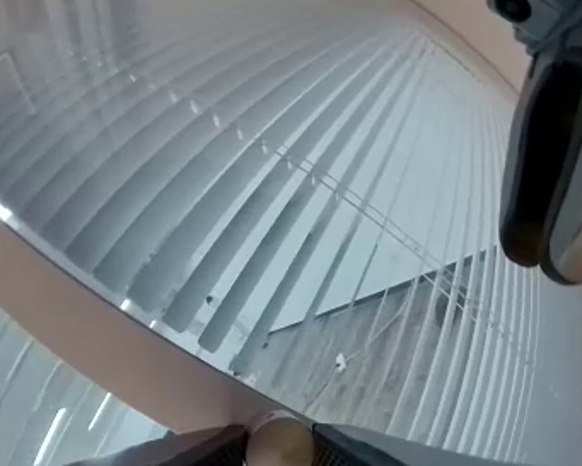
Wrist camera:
Where along the depth axis is the spot near (280, 453), counting from the camera? A rough figure will do. The spot near (280, 453) has a depth from the camera of 76 mm.
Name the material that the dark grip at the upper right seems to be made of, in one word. plastic
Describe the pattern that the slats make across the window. parallel stripes
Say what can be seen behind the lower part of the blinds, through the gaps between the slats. a grey wood-look surface
Estimate depth: the surface at (246, 405). A rough figure will do. In this image, the depth of the surface at (246, 405) is roughly 93 mm.
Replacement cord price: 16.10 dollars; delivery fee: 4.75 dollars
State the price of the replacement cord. 16.10 dollars
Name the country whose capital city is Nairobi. Kenya
